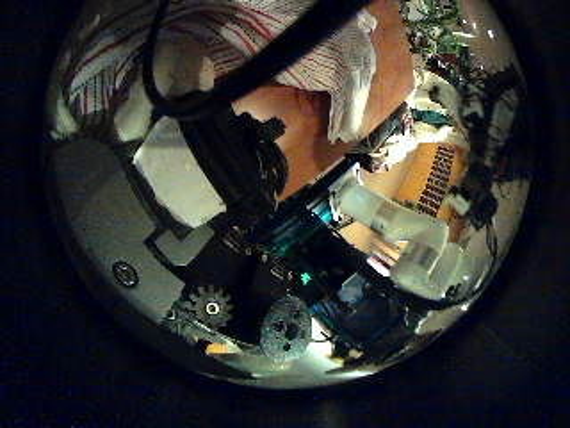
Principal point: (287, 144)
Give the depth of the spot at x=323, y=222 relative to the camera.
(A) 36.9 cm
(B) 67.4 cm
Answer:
A
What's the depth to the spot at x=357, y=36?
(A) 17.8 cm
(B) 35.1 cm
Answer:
A
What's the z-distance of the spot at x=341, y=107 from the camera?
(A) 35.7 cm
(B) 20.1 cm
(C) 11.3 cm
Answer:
B
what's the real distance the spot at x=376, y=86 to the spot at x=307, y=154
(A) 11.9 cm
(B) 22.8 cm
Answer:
B
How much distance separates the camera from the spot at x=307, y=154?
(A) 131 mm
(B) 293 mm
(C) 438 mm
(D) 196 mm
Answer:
D
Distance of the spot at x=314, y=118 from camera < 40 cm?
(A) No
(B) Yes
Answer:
B
